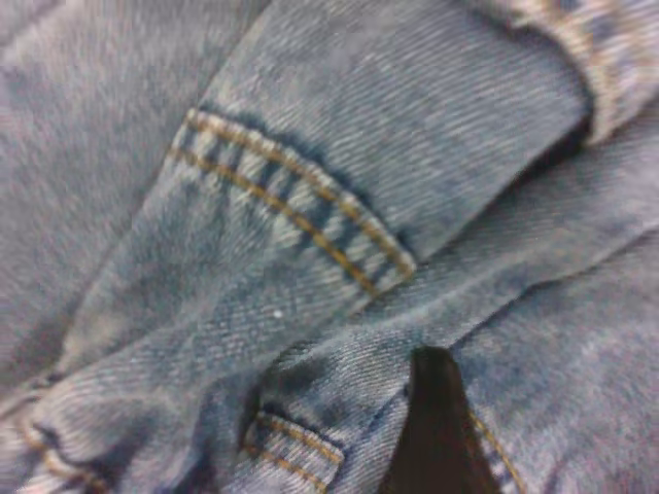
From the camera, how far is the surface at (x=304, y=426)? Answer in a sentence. Along the camera's viewing axis, the surface at (x=304, y=426) is 12.6 centimetres out.
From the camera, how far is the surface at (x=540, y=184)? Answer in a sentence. Along the camera's viewing axis, the surface at (x=540, y=184) is 11.4 centimetres out.
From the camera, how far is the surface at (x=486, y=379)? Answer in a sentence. Along the camera's viewing axis, the surface at (x=486, y=379) is 13.0 centimetres out.
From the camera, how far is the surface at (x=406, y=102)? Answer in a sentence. Along the camera's viewing axis, the surface at (x=406, y=102) is 10.0 centimetres out.
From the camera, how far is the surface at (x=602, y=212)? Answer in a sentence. Along the camera's viewing axis, the surface at (x=602, y=212) is 11.4 centimetres out.
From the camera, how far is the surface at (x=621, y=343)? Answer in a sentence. Along the camera's viewing axis, the surface at (x=621, y=343) is 13.0 centimetres out.
